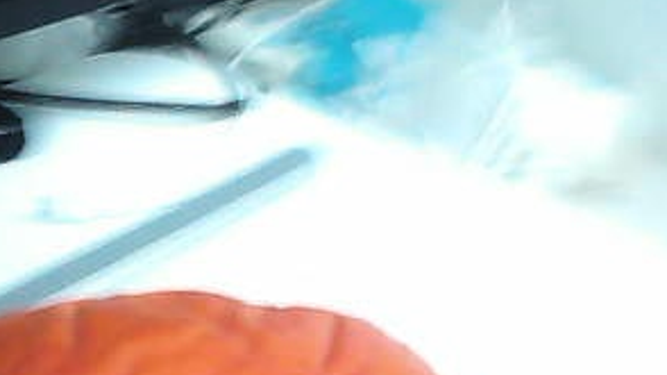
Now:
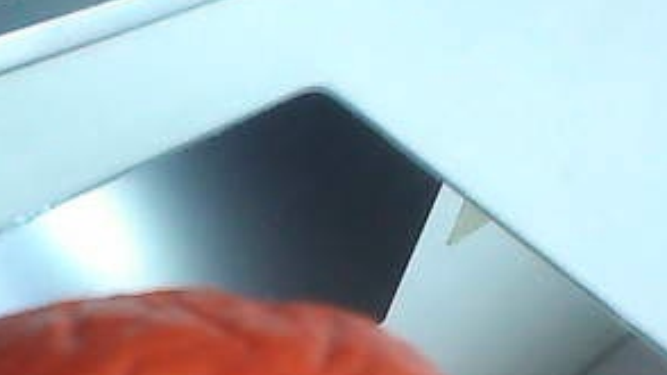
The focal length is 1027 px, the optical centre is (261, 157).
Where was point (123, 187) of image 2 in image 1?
out of view
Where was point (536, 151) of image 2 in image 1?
out of view
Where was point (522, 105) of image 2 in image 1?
out of view
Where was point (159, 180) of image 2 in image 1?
out of view
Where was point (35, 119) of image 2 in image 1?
out of view
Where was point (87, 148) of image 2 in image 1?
out of view
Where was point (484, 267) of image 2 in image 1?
out of view
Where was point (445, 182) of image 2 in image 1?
out of view
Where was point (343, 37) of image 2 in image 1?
hidden
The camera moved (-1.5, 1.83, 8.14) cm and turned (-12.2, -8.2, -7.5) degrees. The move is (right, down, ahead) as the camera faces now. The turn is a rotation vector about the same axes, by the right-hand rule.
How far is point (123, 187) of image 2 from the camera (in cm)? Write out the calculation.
Match in image 1: out of view, so can't triangulate
Depth by eye ≈ 21.9 cm
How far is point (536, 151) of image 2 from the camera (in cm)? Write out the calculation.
Match in image 1: out of view, so can't triangulate
Depth by eye ≈ 25.1 cm
